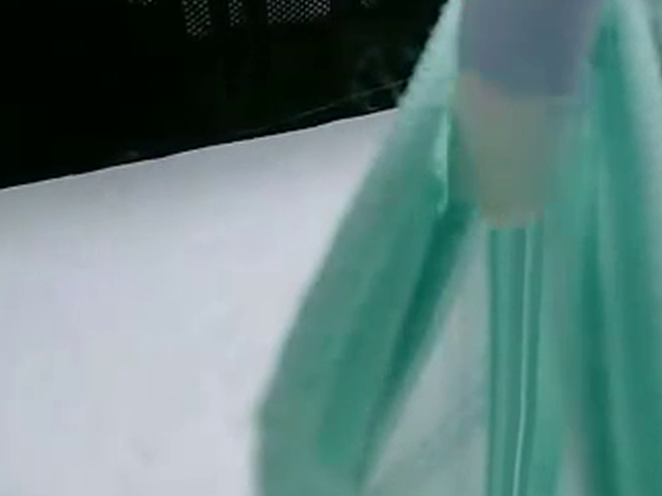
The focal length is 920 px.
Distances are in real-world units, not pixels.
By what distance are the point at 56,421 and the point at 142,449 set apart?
39 millimetres

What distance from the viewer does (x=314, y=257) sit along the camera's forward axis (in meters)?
0.431

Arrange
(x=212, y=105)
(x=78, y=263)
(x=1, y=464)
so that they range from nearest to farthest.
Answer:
(x=1, y=464) → (x=78, y=263) → (x=212, y=105)

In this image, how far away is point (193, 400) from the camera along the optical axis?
1.186 ft

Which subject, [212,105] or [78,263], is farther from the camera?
[212,105]

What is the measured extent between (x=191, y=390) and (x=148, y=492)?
0.051 m

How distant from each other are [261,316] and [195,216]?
0.086 meters

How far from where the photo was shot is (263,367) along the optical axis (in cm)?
37.3

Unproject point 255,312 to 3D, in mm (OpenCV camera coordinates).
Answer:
(-33, 28, 402)

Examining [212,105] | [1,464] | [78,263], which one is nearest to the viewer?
[1,464]

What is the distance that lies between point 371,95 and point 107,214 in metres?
0.294

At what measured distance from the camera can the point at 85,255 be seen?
44.4 centimetres

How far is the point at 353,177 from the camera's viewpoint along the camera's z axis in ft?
1.585

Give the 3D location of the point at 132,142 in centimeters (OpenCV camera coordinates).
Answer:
(-13.8, -7.3, 67.5)

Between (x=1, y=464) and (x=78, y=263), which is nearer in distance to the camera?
(x=1, y=464)

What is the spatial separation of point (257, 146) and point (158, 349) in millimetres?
162

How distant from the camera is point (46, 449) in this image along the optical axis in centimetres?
34.8

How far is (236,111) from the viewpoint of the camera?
26.75 inches

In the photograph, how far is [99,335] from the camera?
397mm

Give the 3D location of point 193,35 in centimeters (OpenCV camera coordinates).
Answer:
(-8.9, -13.8, 63.6)

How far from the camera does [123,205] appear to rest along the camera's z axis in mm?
474

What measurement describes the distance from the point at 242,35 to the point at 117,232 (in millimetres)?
237
